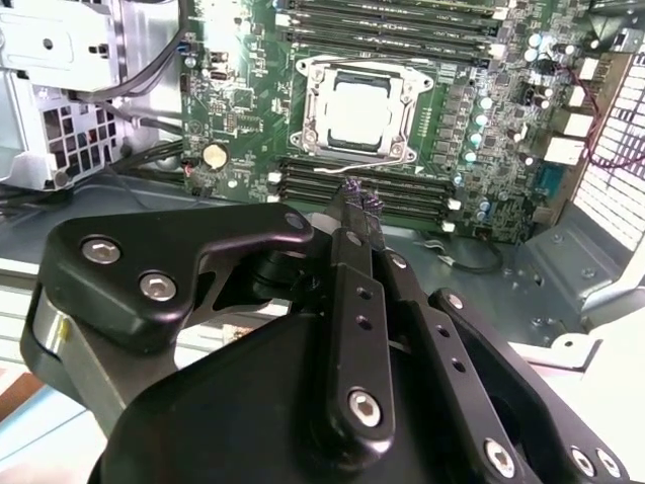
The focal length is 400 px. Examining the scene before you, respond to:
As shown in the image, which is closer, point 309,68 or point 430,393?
point 430,393

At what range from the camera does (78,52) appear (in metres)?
0.23

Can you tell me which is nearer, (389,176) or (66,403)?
(66,403)

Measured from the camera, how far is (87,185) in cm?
35.0

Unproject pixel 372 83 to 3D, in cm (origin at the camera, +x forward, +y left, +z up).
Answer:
(29.6, -3.7, 11.7)

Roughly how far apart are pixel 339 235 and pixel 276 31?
0.23 metres

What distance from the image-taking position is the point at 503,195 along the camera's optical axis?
0.33 metres

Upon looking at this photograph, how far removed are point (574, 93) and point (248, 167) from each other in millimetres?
250

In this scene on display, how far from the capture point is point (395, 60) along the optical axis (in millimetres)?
290

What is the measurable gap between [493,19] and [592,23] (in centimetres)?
6.7

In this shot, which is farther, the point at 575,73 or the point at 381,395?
the point at 575,73

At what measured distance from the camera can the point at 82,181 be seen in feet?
1.14

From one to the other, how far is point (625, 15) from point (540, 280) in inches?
6.91

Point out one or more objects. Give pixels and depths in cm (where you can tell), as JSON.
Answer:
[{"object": "cpu cover", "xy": [408, 98], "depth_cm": 30.0}, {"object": "thin wire lever", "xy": [343, 168]}]

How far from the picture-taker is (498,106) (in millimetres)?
299

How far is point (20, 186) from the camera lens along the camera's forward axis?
0.28 metres

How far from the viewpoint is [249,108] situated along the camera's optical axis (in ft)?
1.05

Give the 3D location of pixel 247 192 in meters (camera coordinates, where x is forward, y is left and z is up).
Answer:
(0.353, 0.066, 0.043)
